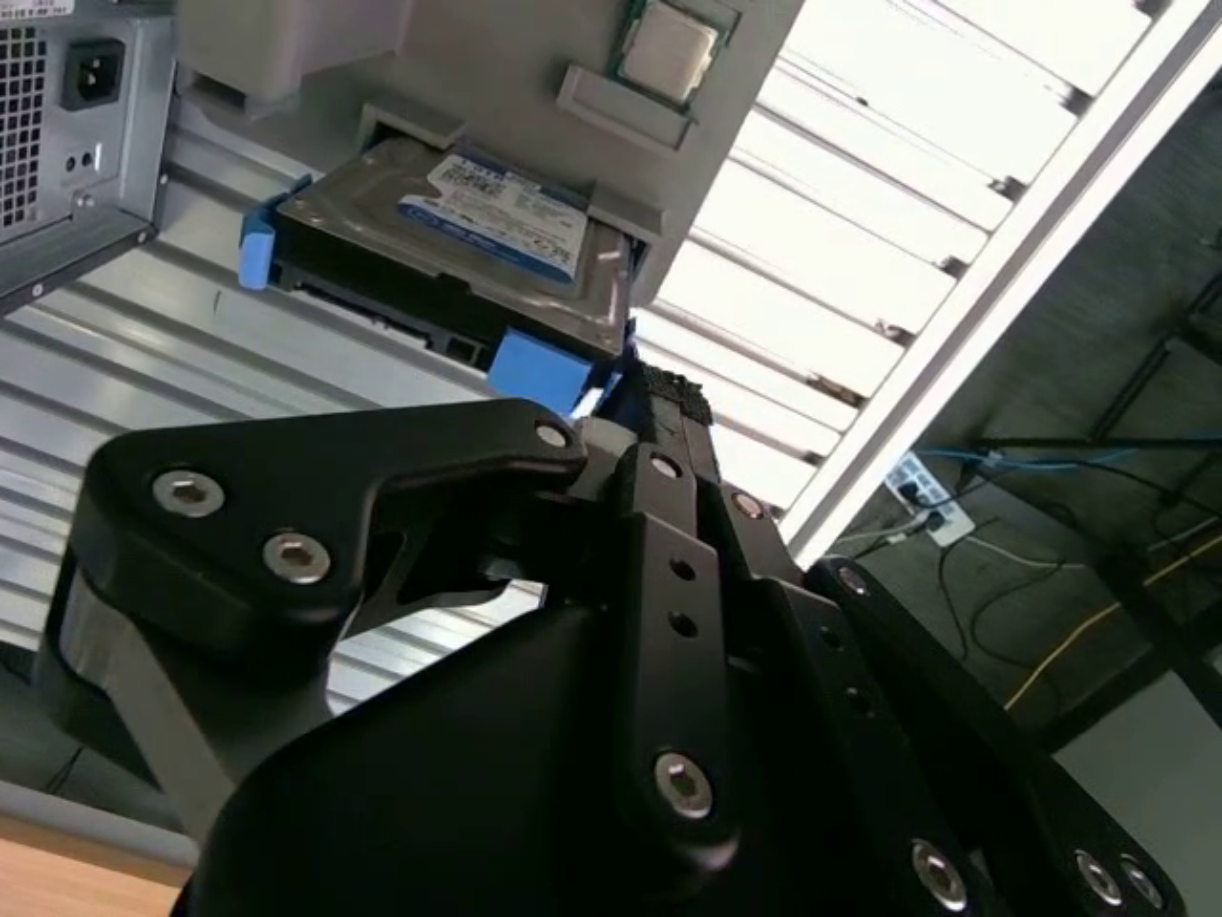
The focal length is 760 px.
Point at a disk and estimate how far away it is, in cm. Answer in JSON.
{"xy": [459, 230], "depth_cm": 23.8}
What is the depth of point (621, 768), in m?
0.063
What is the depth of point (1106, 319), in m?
1.218
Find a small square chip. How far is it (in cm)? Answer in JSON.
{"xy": [671, 48], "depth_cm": 29.6}
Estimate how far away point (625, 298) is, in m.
0.255
